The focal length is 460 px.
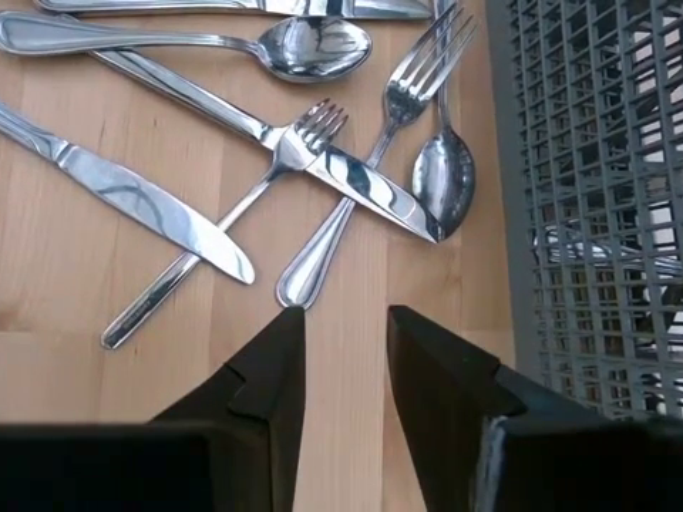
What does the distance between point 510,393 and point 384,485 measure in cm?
20.1

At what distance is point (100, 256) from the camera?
205 millimetres

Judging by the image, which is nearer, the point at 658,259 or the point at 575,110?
the point at 658,259

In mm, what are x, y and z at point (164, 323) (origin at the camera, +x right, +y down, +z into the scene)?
(-84, 32, 212)

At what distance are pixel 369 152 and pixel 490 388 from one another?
8.19 inches

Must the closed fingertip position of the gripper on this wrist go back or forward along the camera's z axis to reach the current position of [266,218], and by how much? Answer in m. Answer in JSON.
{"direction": "forward", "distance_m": 0.126}

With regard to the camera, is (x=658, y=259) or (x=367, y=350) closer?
(x=658, y=259)

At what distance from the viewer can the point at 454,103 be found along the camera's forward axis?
285 millimetres

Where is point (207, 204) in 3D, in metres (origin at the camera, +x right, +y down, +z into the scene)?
(-0.067, -0.026, 0.226)

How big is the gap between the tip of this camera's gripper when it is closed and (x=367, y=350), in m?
0.142

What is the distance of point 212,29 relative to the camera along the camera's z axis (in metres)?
0.237

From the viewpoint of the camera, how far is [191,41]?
22.6 centimetres

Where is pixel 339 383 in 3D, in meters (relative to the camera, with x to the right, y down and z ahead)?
(-0.002, 0.066, 0.240)

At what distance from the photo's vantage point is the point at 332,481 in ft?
0.763

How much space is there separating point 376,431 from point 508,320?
103mm

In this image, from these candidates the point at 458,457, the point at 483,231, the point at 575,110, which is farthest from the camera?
the point at 483,231

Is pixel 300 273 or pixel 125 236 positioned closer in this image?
pixel 125 236

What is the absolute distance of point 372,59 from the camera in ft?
0.883

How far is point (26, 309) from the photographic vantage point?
7.55 inches

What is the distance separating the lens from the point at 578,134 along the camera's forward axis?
236mm

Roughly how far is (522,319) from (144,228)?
211 millimetres

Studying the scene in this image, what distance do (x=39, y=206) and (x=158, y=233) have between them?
0.054 m

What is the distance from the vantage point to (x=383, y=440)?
245mm

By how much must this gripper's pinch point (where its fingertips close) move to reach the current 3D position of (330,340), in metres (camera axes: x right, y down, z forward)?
(-0.007, 0.026, 0.131)

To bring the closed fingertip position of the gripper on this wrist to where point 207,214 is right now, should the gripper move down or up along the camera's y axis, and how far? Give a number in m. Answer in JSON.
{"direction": "up", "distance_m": 0.039}

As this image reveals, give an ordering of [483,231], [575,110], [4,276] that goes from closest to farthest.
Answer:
[4,276], [575,110], [483,231]

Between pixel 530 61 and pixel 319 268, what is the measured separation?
17.0 centimetres
